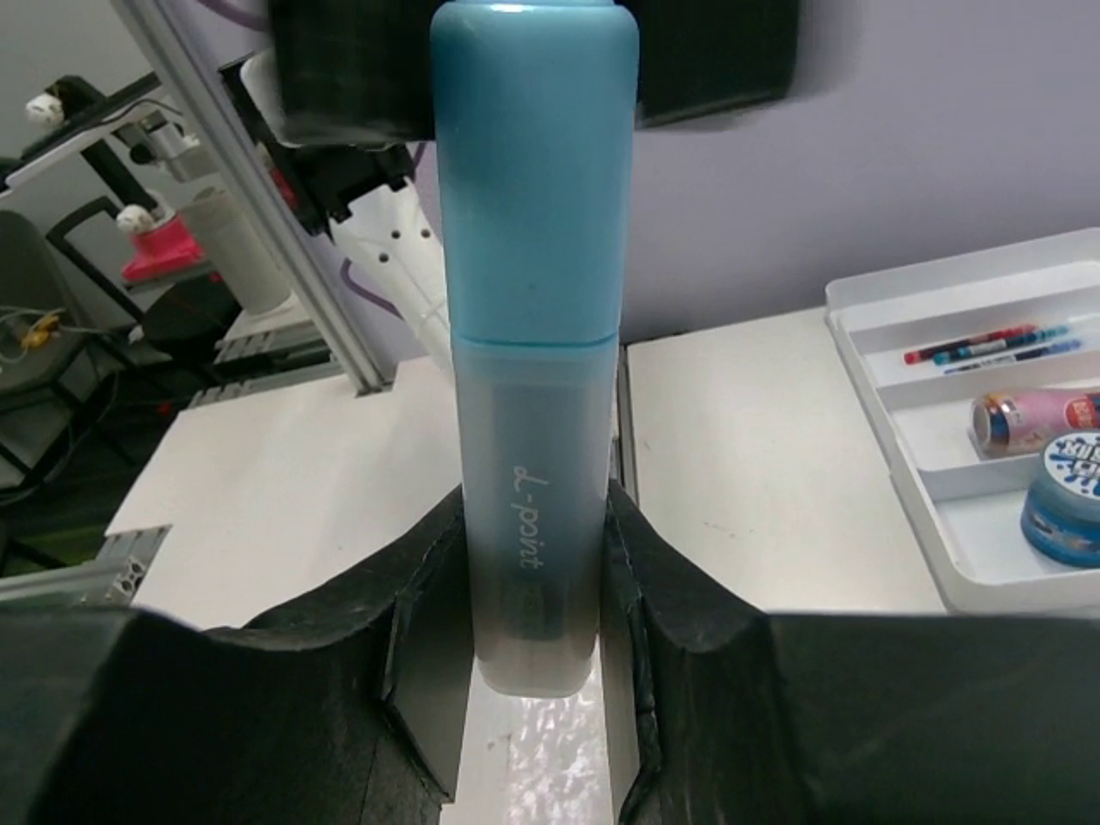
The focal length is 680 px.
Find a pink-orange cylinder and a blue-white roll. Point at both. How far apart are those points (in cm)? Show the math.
Pink-orange cylinder: pixel (1032, 420), depth ≈ 49.3 cm
Blue-white roll: pixel (1066, 499), depth ≈ 42.1 cm
Difference in the image plane ≈ 5.6 cm
Depth difference = 49.3 - 42.1 = 7.2 cm
Total distance = √(difference in the image plane² + depth difference²) = √(5.6² + 7.2²) = 9.1 cm
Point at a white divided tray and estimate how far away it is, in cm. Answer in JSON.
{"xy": [860, 368], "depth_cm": 60.3}
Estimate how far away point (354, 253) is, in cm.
48.3
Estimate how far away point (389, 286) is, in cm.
48.2
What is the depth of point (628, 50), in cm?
7.6
